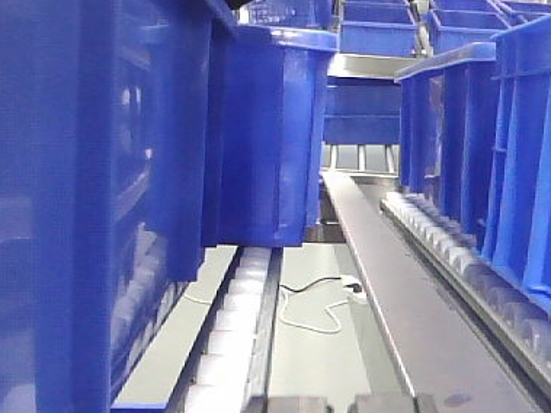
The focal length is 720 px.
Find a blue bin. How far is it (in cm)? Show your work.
Pixel: (274, 86)
Endpoints: (257, 245), (281, 30)
Size in pixels = √((281 - 257)² + (245 - 30)²) = 216 px
Real size ≈ 17.8 cm
Distance from the camera = focal length × real size / size in pixels = 720 × 17.8 / 216 = 59.3 cm
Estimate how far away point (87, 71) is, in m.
0.205
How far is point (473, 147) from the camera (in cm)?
58.5
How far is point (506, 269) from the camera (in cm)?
44.2
